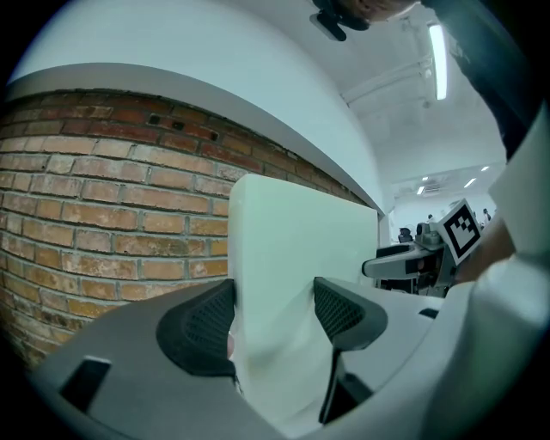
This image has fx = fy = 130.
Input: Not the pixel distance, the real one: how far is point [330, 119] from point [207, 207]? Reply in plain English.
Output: Point [207, 207] lies at a distance from point [330, 119] of about 90.0 cm.
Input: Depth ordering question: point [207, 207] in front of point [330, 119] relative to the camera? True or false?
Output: true
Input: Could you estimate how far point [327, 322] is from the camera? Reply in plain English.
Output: In this image, the depth of point [327, 322] is roughly 6.6 cm.
